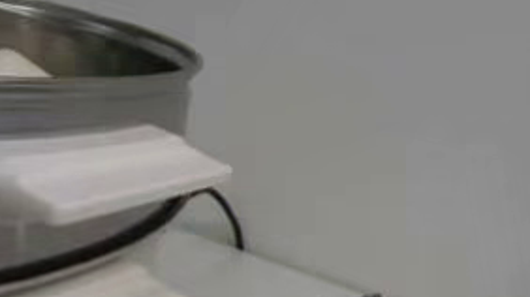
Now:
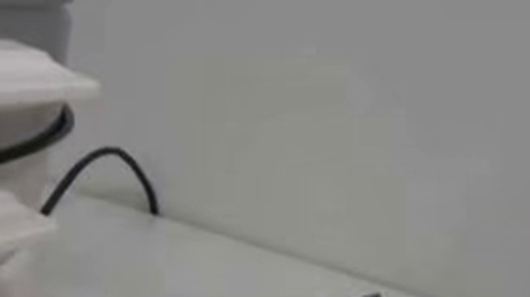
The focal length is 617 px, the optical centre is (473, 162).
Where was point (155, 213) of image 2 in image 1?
[241, 248]
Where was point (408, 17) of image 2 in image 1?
[492, 64]
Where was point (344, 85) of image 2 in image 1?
[427, 129]
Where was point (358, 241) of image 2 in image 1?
[436, 282]
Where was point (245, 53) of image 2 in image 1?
[330, 96]
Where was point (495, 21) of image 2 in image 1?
out of view
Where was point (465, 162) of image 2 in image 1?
out of view
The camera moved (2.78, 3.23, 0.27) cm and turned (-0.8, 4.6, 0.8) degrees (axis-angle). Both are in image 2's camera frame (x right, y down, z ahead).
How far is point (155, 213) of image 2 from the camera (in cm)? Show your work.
Same point in image 1: (241, 248)
Lens distortion: small
Corrected for the turn = (241, 248) rotated by (0.8, -4.6, -0.8) degrees = (184, 246)
Disparity in y = 246 - 213 = 33 px
Pixels from centre = 246 - 162 = 84 px
Depth = (focal length × move down - pixels from centre × move ahead) / disparity = (617 × 3.23 - 84 × 0.27) / 33 = (1992.91 - 22.68) / 33 = 1970.23 / 33 = 59.7 cm
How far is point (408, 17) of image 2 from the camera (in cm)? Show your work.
Same point in image 1: (492, 64)
Lens distortion: small
Corrected for the turn = (492, 64) rotated by (0.8, -4.6, -0.8) degrees = (441, 55)
Disparity in y = 55 - 17 = 38 px
Pixels from centre = 55 - 162 = -107 px
Depth = (focal length × move down - pixels from centre × move ahead) / disparity = (617 × 3.23 - (-107) × 0.27) / 38 = (1992.91 - (-28.89)) / 38 = 2021.8 / 38 = 53.2 cm
